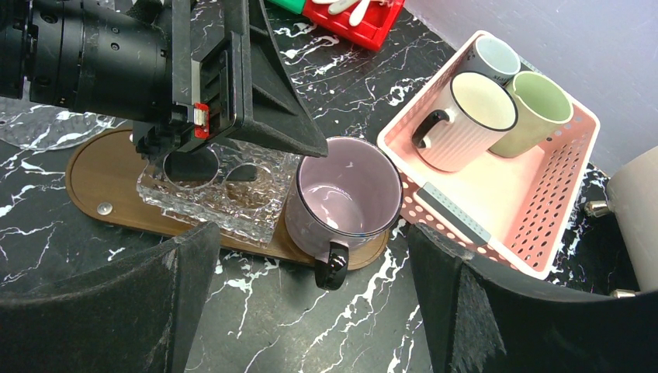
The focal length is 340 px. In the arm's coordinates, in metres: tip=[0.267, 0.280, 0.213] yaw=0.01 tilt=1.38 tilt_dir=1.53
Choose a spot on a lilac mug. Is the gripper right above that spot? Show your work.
Lilac mug: at (344, 205)
Spot straight below the gripper: (269, 306)
Error right in the image ≈ 0.066 m
Error up in the image ≈ 0.094 m
Image right, in the arm's axes = (cos(yaw), sin(yaw)) = (cos(0.01), sin(0.01)) = (1.000, 0.010)
Image up, in the arm's axes = (-sin(yaw), cos(yaw)) = (-0.010, 1.000)
Move = error right × image right + error up × image up = 0.066 × (1.000, 0.010) + 0.094 × (-0.010, 1.000) = (0.065, 0.095) m
Target = tip + move = (0.267, 0.280) + (0.065, 0.095) = (0.332, 0.375) m
Distance to move = √(0.065² + 0.095²) = 0.115 m
Lined up (within 0.02 m)? 0.115 ≥ 0.02, so no
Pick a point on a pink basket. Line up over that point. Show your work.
Pink basket: at (513, 194)
Spot straight below the gripper: (269, 306)
Error right in the image ≈ 0.320 m
Error up in the image ≈ 0.154 m
Image right, in the arm's axes = (cos(yaw), sin(yaw)) = (cos(0.01), sin(0.01)) = (1.000, 0.010)
Image up, in the arm's axes = (-sin(yaw), cos(yaw)) = (-0.010, 1.000)
Move = error right × image right + error up × image up = 0.320 × (1.000, 0.010) + 0.154 × (-0.010, 1.000) = (0.318, 0.157) m
Target = tip + move = (0.267, 0.280) + (0.318, 0.157) = (0.585, 0.437) m
Distance to move = √(0.318² + 0.157²) = 0.355 m
Lined up before moving (within 0.02 m)? 0.355 ≥ 0.02, so no
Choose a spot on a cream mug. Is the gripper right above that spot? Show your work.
Cream mug: at (472, 120)
Spot straight below the gripper: (269, 306)
Error right in the image ≈ 0.190 m
Error up in the image ≈ 0.175 m
Image right, in the arm's axes = (cos(yaw), sin(yaw)) = (cos(0.01), sin(0.01)) = (1.000, 0.010)
Image up, in the arm's axes = (-sin(yaw), cos(yaw)) = (-0.010, 1.000)
Move = error right × image right + error up × image up = 0.190 × (1.000, 0.010) + 0.175 × (-0.010, 1.000) = (0.188, 0.177) m
Target = tip + move = (0.267, 0.280) + (0.188, 0.177) = (0.455, 0.457) m
Distance to move = √(0.188² + 0.177²) = 0.258 m
Lined up (within 0.02 m)? 0.258 ≥ 0.02, so no
